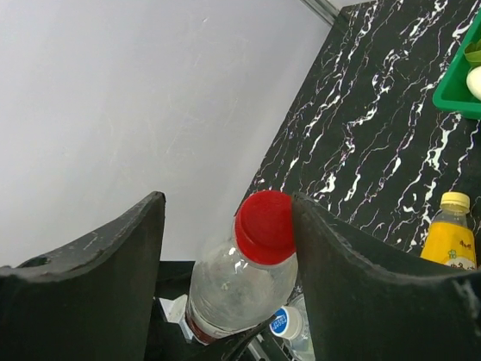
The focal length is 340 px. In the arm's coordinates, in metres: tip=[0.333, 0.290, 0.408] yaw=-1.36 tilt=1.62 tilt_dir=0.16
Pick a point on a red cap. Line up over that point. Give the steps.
Red cap: pixel (263, 229)
Where the gripper would land: (243, 208)
Gap right in the image ≈ 0.006 m
Gap up in the image ≈ -0.011 m
Image right, in the arm's axes = (cos(yaw), sin(yaw)) = (cos(-1.36), sin(-1.36)) = (0.209, -0.978)
Image up, in the arm's axes = (-sin(yaw), cos(yaw)) = (0.978, 0.209)
Move = gap right × image right + gap up × image up = 0.006 × (0.209, -0.978) + (-0.011) × (0.978, 0.209) = (-0.010, -0.008) m
Target = tip + move = (0.333, 0.290) + (-0.010, -0.008) = (0.323, 0.282) m
Length of the move = √((-0.010)² + (-0.008)²) = 0.013 m
Lined up to begin with (within 0.02 m)? 0.013 < 0.02, so yes
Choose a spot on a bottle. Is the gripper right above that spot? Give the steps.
Bottle: pixel (244, 279)
Where the gripper would land: (243, 208)
Gap right in the image ≈ -0.043 m
Gap up in the image ≈ -0.008 m
Image right, in the arm's axes = (cos(yaw), sin(yaw)) = (cos(-1.36), sin(-1.36)) = (0.209, -0.978)
Image up, in the arm's axes = (-sin(yaw), cos(yaw)) = (0.978, 0.209)
Move = gap right × image right + gap up × image up = -0.043 × (0.209, -0.978) + (-0.008) × (0.978, 0.209) = (-0.017, 0.040) m
Target = tip + move = (0.333, 0.290) + (-0.017, 0.040) = (0.316, 0.330) m
Length of the move = √((-0.017)² + 0.040²) = 0.043 m
Lined up (within 0.02 m)? 0.043 ≥ 0.02, so no
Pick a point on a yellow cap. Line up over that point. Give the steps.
Yellow cap: pixel (451, 197)
Where the gripper would land: (243, 208)
Gap right in the image ≈ 0.006 m
Gap up in the image ≈ 0.164 m
Image right, in the arm's axes = (cos(yaw), sin(yaw)) = (cos(-1.36), sin(-1.36)) = (0.209, -0.978)
Image up, in the arm's axes = (-sin(yaw), cos(yaw)) = (0.978, 0.209)
Move = gap right × image right + gap up × image up = 0.006 × (0.209, -0.978) + 0.164 × (0.978, 0.209) = (0.162, 0.028) m
Target = tip + move = (0.333, 0.290) + (0.162, 0.028) = (0.495, 0.318) m
Length of the move = √(0.162² + 0.028²) = 0.164 m
Lined up to begin with (within 0.02 m)? 0.164 ≥ 0.02, so no
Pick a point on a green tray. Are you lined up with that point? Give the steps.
Green tray: pixel (452, 96)
Where the gripper would land: (243, 208)
Gap right in the image ≈ 0.075 m
Gap up in the image ≈ 0.288 m
Image right, in the arm's axes = (cos(yaw), sin(yaw)) = (cos(-1.36), sin(-1.36)) = (0.209, -0.978)
Image up, in the arm's axes = (-sin(yaw), cos(yaw)) = (0.978, 0.209)
Move = gap right × image right + gap up × image up = 0.075 × (0.209, -0.978) + 0.288 × (0.978, 0.209) = (0.297, -0.013) m
Target = tip + move = (0.333, 0.290) + (0.297, -0.013) = (0.630, 0.277) m
Length of the move = √(0.297² + (-0.013)²) = 0.297 m
Lined up (within 0.02 m)? 0.297 ≥ 0.02, so no
